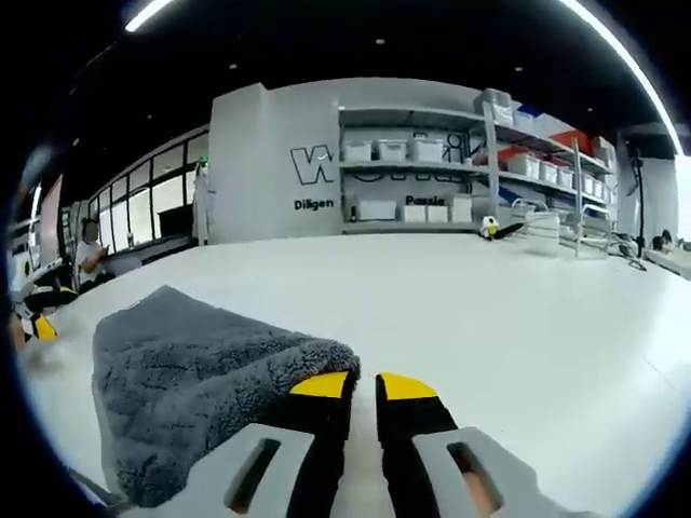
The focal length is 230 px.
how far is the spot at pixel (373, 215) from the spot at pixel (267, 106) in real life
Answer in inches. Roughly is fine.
The distance is about 74 in.
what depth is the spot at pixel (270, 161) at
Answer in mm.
The depth is 2255 mm.
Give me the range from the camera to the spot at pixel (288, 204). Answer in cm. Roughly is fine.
It's roughly 245 cm from the lens.
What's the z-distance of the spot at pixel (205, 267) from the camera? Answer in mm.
Around 527 mm.
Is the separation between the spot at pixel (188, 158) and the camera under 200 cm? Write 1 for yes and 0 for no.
0
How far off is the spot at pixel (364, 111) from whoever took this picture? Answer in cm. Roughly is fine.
It's about 172 cm away.
